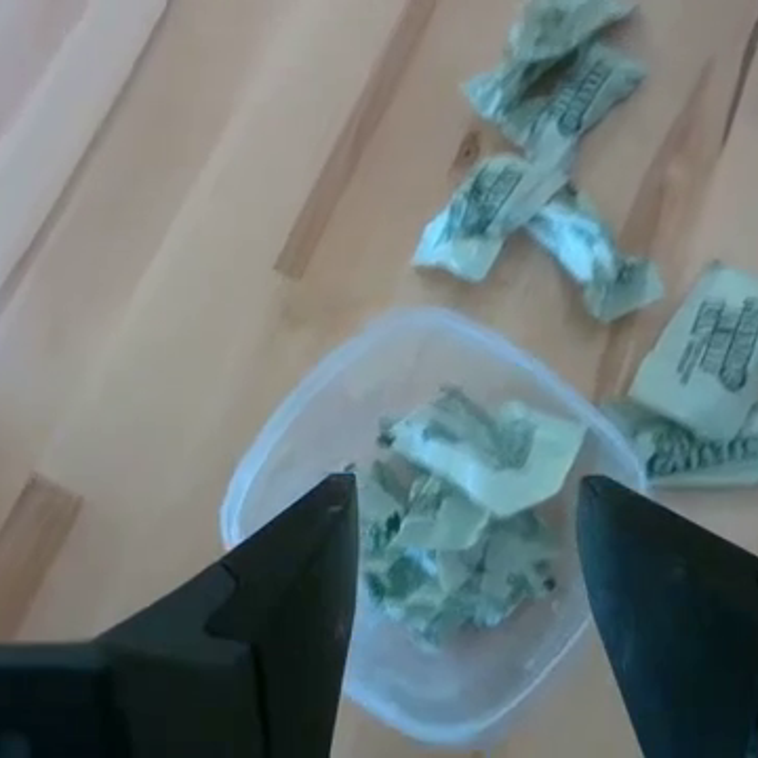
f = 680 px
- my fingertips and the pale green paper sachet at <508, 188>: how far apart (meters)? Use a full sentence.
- The pale green paper sachet at <508, 188> sits 0.142 m from the gripper's fingertips.
